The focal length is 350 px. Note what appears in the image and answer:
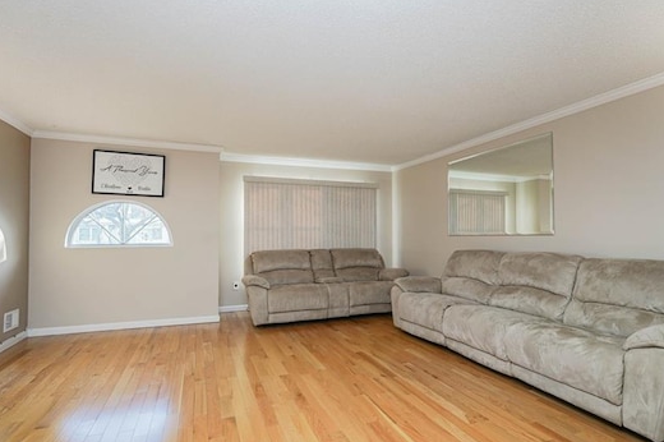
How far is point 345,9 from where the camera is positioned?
6.34 feet

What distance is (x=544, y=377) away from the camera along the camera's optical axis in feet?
8.18

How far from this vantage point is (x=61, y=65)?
263 cm

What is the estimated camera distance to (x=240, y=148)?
511 cm

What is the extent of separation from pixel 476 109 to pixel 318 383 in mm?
2935

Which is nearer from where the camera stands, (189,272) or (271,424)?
(271,424)

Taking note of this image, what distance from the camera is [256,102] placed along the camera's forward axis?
3.31m

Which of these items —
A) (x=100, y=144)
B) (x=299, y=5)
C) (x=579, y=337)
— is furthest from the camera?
(x=100, y=144)

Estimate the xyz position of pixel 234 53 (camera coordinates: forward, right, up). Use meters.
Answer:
(2.41, -0.66, 1.13)

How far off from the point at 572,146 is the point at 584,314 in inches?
64.3

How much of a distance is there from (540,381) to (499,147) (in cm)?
267

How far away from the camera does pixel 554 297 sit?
3.08 meters

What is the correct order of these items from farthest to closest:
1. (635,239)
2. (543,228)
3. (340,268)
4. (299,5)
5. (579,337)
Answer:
(340,268) > (543,228) > (635,239) > (579,337) > (299,5)

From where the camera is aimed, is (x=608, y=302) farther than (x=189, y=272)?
No

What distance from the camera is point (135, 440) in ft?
6.73

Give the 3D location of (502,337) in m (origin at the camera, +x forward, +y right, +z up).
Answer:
(2.82, 1.39, -0.95)

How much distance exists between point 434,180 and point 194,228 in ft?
11.7

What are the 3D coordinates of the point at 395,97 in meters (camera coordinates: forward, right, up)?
(3.18, 0.57, 1.11)

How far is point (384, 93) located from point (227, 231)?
11.3ft

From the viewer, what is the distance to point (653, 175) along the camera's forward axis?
2767 millimetres

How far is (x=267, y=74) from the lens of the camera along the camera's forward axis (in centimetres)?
273

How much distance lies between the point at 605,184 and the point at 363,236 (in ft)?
12.3

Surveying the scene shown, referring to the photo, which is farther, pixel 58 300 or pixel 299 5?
pixel 58 300
